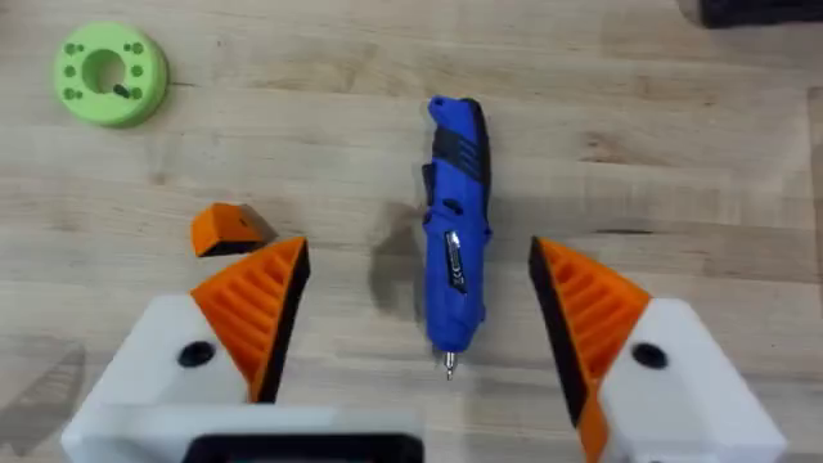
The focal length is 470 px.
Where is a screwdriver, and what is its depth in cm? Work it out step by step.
Location: (457, 232)
Edge pixels: (425, 236), (489, 236)
Size in the image = 489 − 425 = 64 px
True size ≈ 5.2 cm
Depth = focal length × true size ÷ size in the image = 470 × 5.2 ÷ 64 = 38.2 cm
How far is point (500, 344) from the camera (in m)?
0.406
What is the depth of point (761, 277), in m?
0.405
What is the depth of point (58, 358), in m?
0.410
